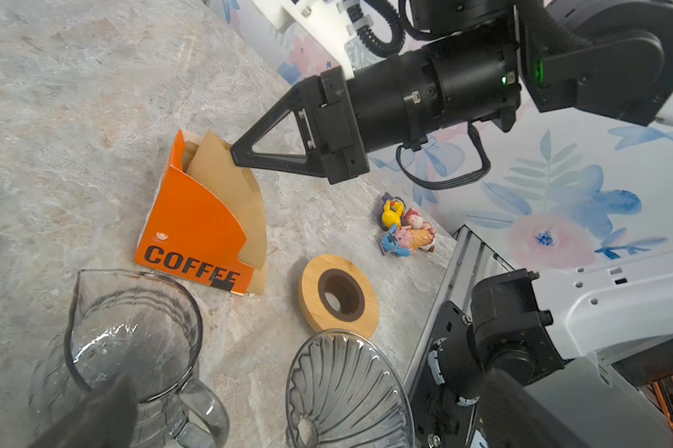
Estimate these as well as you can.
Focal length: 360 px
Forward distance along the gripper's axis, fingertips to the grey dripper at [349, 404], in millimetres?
136mm more.

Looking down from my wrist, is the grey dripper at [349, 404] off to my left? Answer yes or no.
no

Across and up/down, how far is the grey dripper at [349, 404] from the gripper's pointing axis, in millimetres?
Go 34mm to the right and 212mm down.

